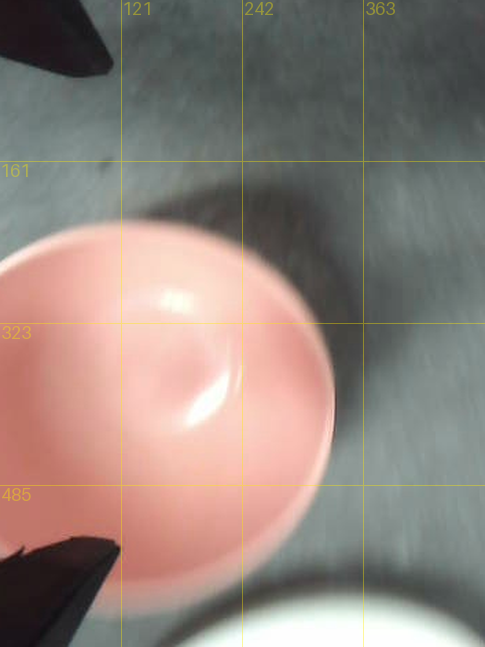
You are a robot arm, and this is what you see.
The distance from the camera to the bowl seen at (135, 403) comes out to 24 cm.
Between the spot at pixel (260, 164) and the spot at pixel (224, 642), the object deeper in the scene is the spot at pixel (224, 642).
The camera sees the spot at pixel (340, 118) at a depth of 22 cm.
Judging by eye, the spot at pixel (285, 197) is 23 cm from the camera.
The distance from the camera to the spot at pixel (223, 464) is 23 cm.
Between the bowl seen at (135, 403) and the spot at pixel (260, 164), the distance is 10 cm.
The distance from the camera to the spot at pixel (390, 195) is 23 cm.
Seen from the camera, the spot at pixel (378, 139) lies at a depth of 23 cm.
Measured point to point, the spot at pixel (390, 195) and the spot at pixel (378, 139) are 2 cm apart.
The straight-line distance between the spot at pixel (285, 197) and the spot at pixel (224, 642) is 18 cm.
